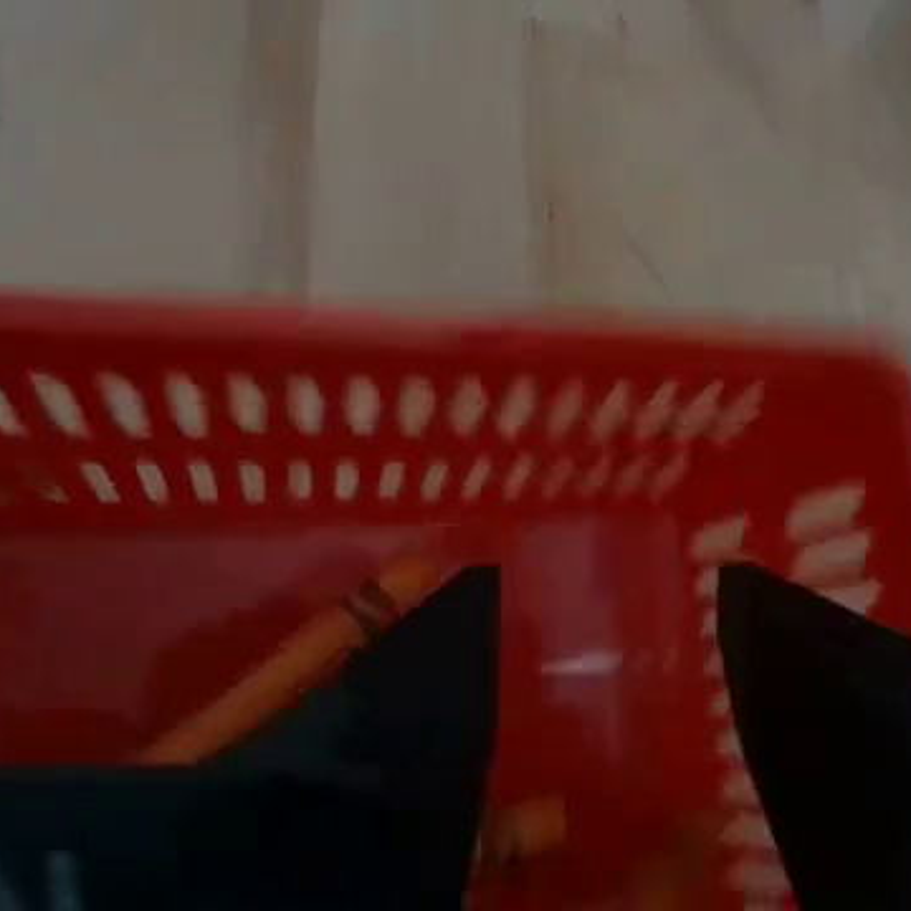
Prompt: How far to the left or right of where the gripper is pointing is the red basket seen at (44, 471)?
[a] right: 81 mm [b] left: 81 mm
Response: [b] left: 81 mm

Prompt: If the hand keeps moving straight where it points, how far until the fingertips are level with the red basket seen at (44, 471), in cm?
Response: 1.0 cm.

